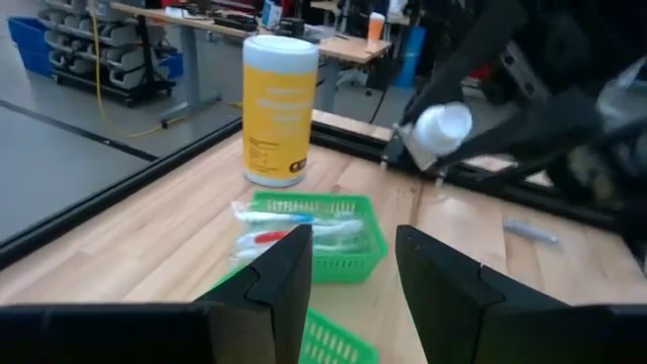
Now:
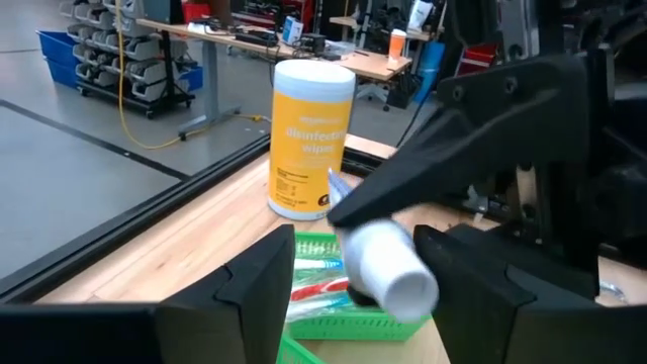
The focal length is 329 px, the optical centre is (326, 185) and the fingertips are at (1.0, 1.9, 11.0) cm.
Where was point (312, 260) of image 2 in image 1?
[279, 214]
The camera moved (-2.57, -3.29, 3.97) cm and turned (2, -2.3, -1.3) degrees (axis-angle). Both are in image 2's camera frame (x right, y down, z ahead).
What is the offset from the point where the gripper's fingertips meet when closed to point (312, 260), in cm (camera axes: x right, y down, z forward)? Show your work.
In image 1: (279, 214)
Lens distortion: small
With the camera's turn undone = (279, 214) rotated by (-2, 2.3, 1.3) degrees = (291, 225)
Parallax in y = 225 - 260 = -35 px
Pixels from centre = 225 - 185 = 40 px
Depth = (focal length * move down - pixels from centre * move ahead) / parallax = (329 * (-3.29) - 40 * 3.97) / (-35) = (-1082.41 - 158.8) / (-35) = -1241.21 / (-35) = 35.5 cm
Right of the camera = (x - centre x) * depth / focal length = (312 - 326) * 35.5 / 329 = -1.5 cm
Down from the camera = (y - centre y) * depth / focal length = (260 - 185) * 35.5 / 329 = 8.1 cm
From the fingertips = (right, down, depth) - fingertips = (-1.5, 8.1, 35.5) - (1.0, 1.9, 11.0) = (-2.5, 6.2, 24.5) cm
Between the fingers? no
